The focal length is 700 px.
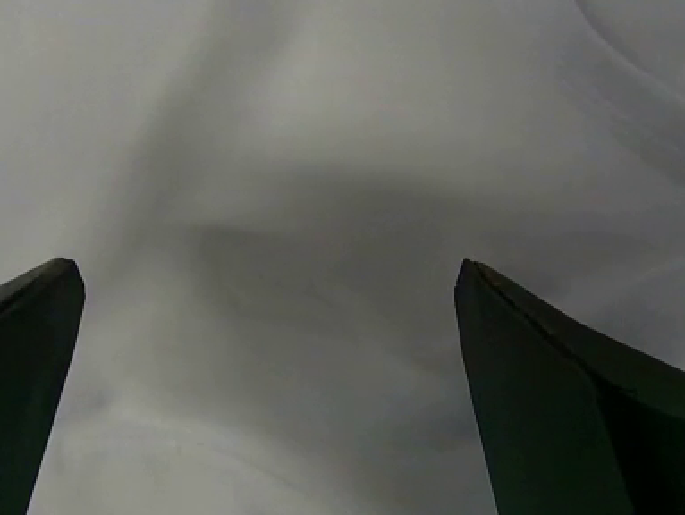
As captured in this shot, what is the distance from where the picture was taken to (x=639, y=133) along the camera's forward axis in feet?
0.478

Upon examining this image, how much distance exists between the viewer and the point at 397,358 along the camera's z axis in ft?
0.607

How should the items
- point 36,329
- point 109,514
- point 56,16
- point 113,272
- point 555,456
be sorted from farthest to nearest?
point 109,514
point 113,272
point 56,16
point 36,329
point 555,456

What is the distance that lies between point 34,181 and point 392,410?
11.7 cm

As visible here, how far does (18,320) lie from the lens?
0.114 meters

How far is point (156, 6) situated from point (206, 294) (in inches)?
3.03

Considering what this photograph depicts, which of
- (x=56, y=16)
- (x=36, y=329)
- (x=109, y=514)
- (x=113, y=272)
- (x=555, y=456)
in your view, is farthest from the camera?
(x=109, y=514)

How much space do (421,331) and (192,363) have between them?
69 mm

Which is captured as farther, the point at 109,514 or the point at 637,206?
the point at 109,514

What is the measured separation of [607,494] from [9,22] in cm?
16.9

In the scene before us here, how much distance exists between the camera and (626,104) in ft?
0.472

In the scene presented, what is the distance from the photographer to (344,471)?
206 millimetres

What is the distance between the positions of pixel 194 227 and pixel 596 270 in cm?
9.9

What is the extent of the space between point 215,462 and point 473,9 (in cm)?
15.2

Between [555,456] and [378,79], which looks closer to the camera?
[555,456]

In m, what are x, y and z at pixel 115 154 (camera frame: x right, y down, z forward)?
(-0.060, -0.027, 0.179)

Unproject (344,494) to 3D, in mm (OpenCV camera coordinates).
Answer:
(0, 69, 210)

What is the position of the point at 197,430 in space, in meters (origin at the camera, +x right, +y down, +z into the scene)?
(-0.044, 0.052, 0.215)

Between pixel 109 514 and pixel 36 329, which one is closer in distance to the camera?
pixel 36 329

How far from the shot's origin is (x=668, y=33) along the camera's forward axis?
13.6 cm

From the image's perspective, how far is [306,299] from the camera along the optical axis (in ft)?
0.604

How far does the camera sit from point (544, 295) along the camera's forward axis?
167mm

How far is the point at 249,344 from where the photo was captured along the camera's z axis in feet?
0.641
